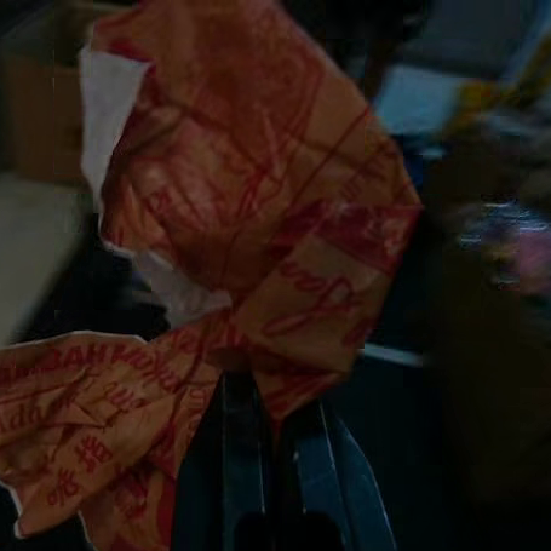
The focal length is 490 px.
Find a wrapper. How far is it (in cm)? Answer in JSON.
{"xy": [234, 256], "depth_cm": 8.8}
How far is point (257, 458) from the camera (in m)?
0.073
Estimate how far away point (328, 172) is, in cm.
8.3
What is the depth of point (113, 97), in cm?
10.4
